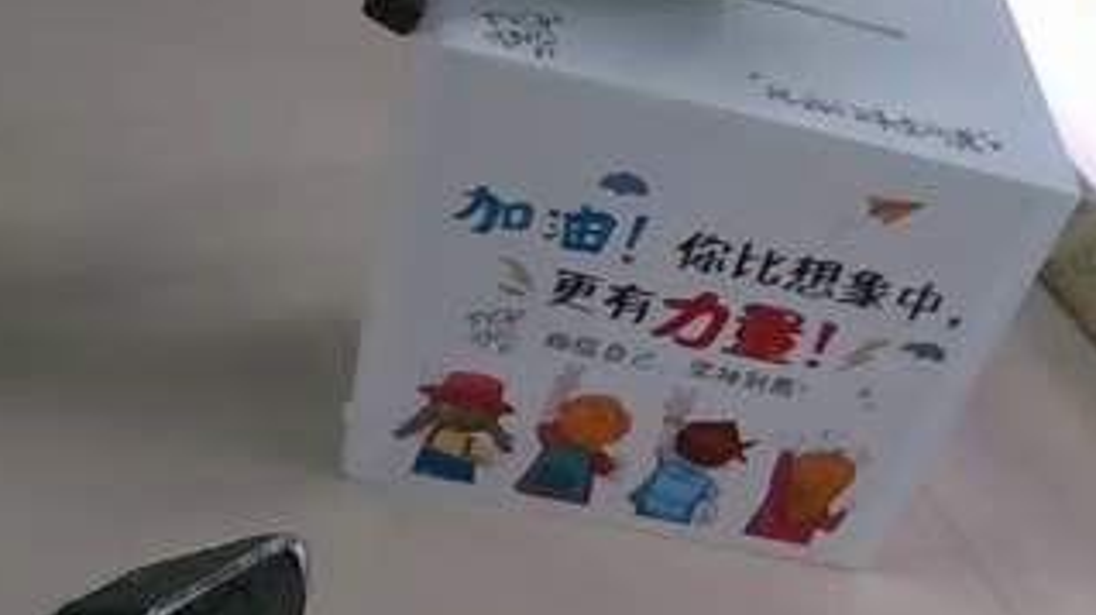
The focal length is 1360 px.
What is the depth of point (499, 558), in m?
0.392
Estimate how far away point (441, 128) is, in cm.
34.1
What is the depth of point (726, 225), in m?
0.358
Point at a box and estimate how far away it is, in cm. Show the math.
Position in the image: (706, 242)
Edges: (387, 162), (1032, 280)
Span in the image = sqrt((1032 - 387)^2 + (280 - 162)^2) = 656 px
Actual span ≈ 17.4 cm
Depth = focal length * actual span / span in the image = 1360 * 17.4 / 656 = 36.1 cm
